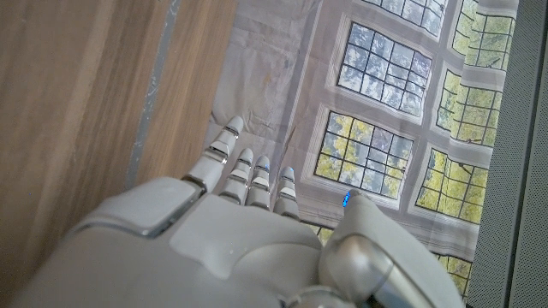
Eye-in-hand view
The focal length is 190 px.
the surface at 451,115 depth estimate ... 59 cm
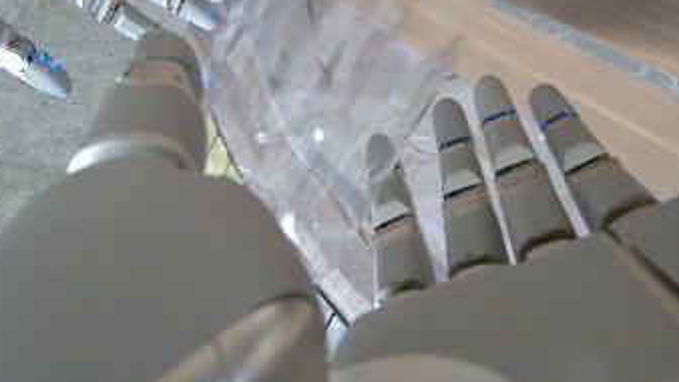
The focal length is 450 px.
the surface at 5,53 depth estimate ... 28 cm
